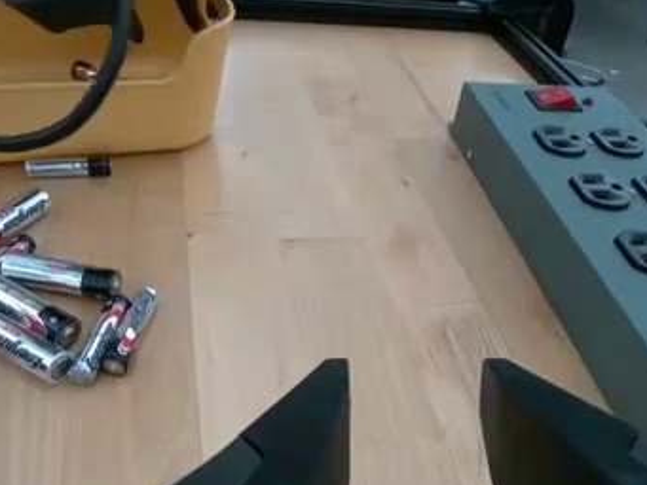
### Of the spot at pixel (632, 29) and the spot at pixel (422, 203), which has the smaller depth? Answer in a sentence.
Looking at the spot at pixel (632, 29) and the spot at pixel (422, 203), what sits nearer the lens is the spot at pixel (422, 203).

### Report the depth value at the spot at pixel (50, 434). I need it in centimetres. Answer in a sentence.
The spot at pixel (50, 434) appears at a camera distance of 22.3 centimetres.

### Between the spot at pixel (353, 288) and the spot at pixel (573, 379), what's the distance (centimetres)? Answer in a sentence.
The actual distance between the spot at pixel (353, 288) and the spot at pixel (573, 379) is close to 11.0 centimetres.

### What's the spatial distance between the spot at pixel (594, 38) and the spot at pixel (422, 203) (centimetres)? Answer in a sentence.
The actual distance between the spot at pixel (594, 38) and the spot at pixel (422, 203) is close to 322.0 centimetres.

